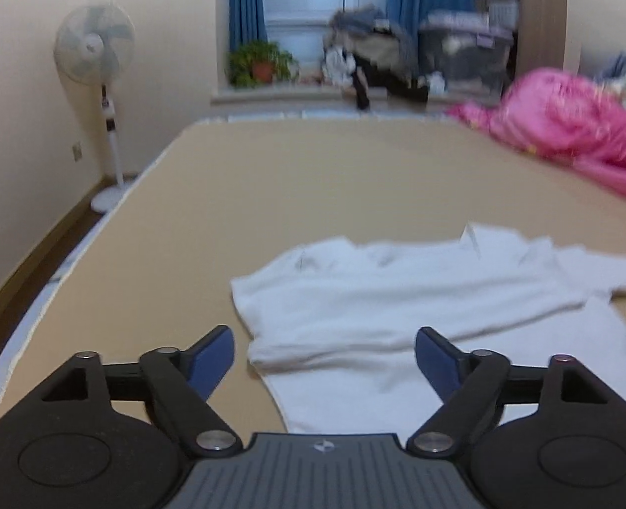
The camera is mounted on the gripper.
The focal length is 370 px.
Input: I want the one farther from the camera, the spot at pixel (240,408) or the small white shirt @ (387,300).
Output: small white shirt @ (387,300)
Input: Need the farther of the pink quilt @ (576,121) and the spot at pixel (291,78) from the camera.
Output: spot at pixel (291,78)
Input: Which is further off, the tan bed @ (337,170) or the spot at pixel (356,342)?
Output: tan bed @ (337,170)
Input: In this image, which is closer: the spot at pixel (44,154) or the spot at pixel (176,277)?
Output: spot at pixel (176,277)
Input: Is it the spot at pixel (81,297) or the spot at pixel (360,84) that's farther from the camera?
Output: spot at pixel (360,84)
